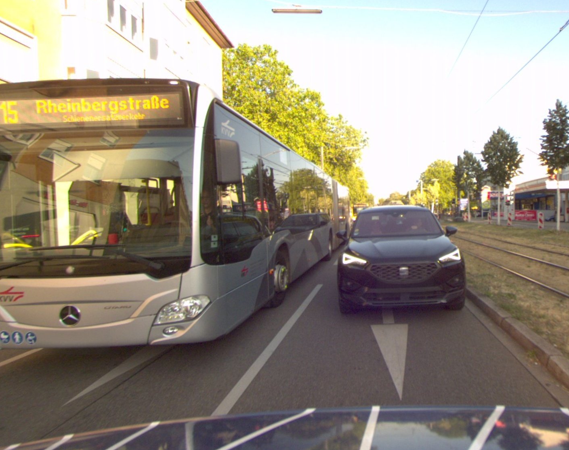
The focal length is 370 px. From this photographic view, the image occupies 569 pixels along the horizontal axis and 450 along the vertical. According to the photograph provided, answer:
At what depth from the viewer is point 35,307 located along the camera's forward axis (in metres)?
3.98

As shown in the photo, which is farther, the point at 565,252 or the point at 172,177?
the point at 565,252

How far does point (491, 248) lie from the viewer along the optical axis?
12777 mm

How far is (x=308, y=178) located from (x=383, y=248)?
3832 mm

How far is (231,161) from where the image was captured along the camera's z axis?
13.2 ft

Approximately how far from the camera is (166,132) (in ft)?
13.0

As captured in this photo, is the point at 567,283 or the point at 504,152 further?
the point at 504,152

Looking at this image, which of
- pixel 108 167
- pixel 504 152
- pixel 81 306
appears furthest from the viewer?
pixel 504 152

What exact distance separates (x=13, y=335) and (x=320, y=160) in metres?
52.0

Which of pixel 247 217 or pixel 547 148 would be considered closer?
pixel 247 217

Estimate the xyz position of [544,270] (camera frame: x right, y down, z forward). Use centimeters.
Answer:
(632, 112, 772)

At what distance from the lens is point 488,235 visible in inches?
739

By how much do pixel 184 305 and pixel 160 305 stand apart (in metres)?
0.21

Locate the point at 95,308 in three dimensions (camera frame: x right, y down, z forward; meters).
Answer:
(-1.61, 0.75, 3.85)

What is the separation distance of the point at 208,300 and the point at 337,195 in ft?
36.6

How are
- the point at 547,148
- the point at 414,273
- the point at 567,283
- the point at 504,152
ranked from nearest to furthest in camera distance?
the point at 414,273 → the point at 567,283 → the point at 547,148 → the point at 504,152

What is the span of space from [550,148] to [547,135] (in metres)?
0.71

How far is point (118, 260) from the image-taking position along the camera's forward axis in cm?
429

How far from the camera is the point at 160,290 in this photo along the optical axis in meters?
3.74

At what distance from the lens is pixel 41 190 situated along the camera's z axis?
4.37m

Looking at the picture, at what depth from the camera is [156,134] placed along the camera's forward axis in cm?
432

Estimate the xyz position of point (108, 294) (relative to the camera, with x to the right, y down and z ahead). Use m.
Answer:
(-1.53, 0.64, 3.90)

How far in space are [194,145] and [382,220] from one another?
3.45 m
